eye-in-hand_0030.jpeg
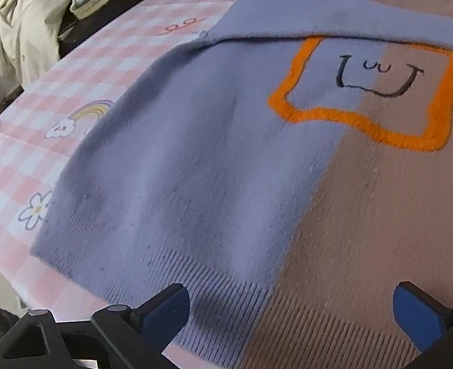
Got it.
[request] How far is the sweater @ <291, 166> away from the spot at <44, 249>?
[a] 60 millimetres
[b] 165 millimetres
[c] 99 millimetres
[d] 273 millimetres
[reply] [b]
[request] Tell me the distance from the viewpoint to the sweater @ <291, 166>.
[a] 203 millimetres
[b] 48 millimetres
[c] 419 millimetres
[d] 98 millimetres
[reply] [a]
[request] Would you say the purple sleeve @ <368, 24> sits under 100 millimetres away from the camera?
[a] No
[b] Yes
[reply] [a]
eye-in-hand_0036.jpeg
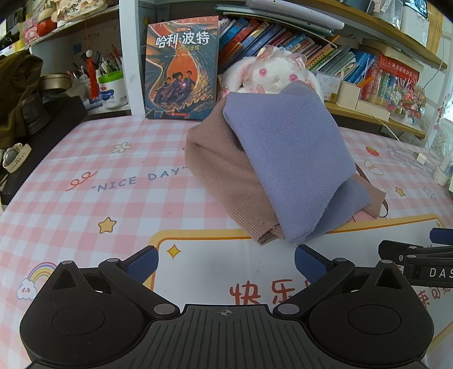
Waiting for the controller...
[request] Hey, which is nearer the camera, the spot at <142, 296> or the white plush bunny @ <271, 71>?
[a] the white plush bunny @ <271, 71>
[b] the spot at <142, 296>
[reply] [b]
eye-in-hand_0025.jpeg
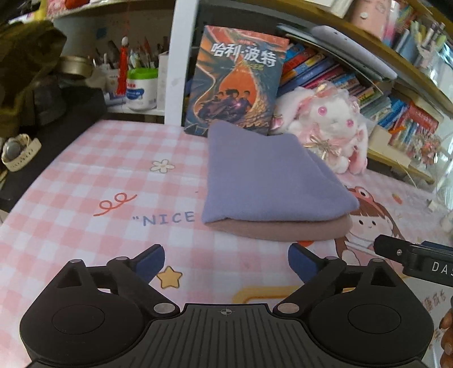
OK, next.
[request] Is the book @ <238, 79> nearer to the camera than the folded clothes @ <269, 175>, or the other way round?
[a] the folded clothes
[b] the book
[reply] [a]
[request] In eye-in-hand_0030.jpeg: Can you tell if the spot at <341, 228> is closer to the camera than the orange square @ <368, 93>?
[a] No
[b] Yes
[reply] [b]
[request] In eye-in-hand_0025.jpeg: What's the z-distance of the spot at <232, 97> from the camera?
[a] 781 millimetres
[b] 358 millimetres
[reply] [b]
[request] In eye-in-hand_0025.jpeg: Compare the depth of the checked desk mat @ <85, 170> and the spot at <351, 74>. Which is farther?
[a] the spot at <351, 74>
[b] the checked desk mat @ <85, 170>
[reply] [a]
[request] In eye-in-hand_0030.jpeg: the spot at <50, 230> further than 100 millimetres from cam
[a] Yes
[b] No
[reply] [a]
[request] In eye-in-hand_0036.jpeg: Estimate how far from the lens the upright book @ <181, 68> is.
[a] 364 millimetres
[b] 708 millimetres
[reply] [a]
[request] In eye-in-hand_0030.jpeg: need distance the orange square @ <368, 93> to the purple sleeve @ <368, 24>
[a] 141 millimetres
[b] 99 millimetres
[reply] [b]
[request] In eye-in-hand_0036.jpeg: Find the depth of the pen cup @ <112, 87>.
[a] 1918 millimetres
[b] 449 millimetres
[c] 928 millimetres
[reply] [b]
